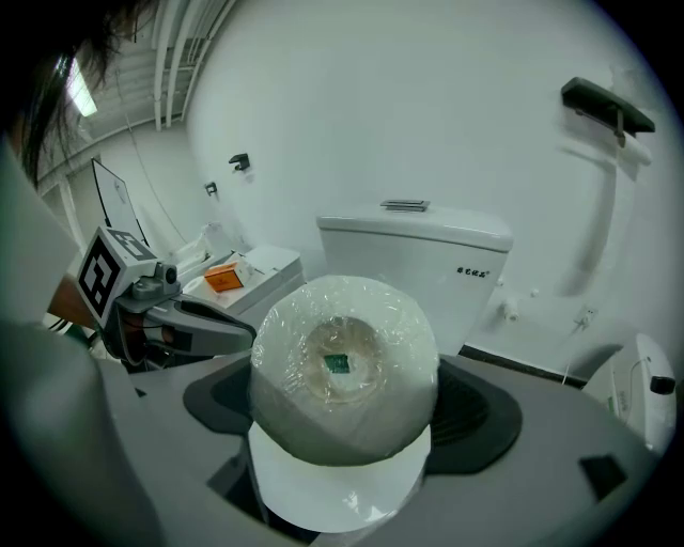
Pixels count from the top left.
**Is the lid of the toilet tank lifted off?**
No, it's on the tank.

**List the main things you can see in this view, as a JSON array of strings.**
["plastic-wrapped white roll", "white toilet tank", "wall-mounted paper holder", "orange box", "black-and-white marker cube", "gripper", "white wall", "ceiling light"]

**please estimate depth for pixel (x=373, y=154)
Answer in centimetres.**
The distance between the camera and pixel (x=373, y=154) comes out to 50.5 centimetres.

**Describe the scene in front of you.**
You are looking at a large white roll in clear plastic wrapping, held close to the camera in front of a white toilet tank. The tank stands against a plain white wall, with a dark paper holder mounted on the right. On the left are another gripper bearing a black-and-white marker cube, and a white surface with an orange box on it.

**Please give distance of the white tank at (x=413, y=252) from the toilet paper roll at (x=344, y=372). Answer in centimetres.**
The Euclidean distance from the white tank at (x=413, y=252) to the toilet paper roll at (x=344, y=372) measures 22.6 centimetres.

